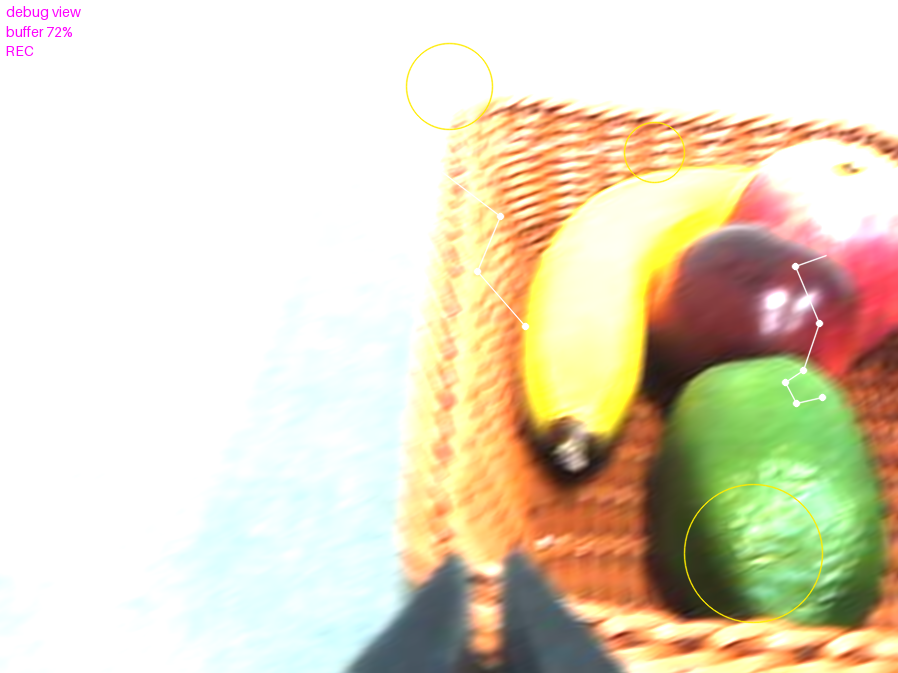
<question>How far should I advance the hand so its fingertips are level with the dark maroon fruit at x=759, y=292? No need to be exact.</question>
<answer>18 cm</answer>
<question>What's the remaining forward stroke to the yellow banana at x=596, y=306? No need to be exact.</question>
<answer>20 cm</answer>
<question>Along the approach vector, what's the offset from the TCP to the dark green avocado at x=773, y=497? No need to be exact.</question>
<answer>11 cm</answer>
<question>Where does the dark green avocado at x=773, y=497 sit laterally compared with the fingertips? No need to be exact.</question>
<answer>right: 6 cm</answer>
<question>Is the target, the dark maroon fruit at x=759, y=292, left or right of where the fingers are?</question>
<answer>right</answer>
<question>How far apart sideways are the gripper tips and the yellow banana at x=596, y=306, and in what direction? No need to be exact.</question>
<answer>right: 3 cm</answer>
